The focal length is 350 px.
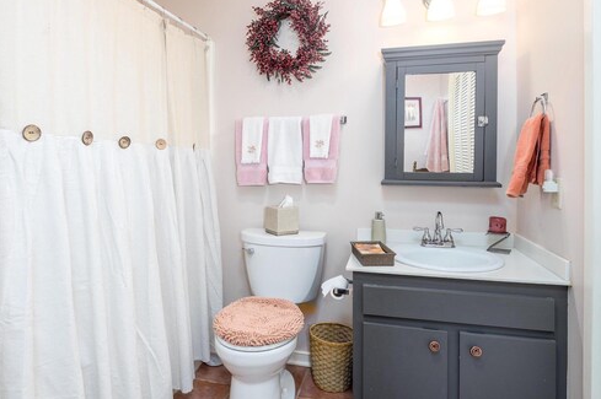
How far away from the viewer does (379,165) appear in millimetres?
1930

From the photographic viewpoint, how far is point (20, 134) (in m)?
1.02

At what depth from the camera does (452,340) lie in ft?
4.69

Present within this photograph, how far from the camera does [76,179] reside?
1198 mm

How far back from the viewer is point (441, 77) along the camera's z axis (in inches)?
68.6

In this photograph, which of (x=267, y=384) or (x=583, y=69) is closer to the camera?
(x=583, y=69)

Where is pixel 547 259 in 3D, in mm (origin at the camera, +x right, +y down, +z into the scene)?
(980, 234, 1447)

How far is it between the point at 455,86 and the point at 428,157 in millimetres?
373

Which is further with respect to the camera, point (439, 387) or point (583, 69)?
point (439, 387)

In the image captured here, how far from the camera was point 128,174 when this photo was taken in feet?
4.70

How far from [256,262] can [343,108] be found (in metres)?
0.97

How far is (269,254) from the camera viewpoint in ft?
6.13

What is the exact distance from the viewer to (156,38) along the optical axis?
1.61 meters

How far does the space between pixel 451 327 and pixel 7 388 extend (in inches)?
58.4

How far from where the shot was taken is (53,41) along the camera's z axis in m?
1.10

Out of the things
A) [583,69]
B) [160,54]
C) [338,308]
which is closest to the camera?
[583,69]

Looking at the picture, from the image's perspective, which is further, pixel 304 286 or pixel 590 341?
pixel 304 286

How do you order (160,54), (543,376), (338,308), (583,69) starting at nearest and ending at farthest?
(583,69) < (543,376) < (160,54) < (338,308)

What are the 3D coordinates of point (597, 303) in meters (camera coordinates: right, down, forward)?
(0.92, 0.32, 1.15)

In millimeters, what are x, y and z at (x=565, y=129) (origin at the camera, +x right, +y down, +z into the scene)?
(961, -258, 1289)

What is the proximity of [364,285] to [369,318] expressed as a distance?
0.14m

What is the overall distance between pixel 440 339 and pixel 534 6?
148 cm

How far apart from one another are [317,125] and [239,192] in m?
0.64
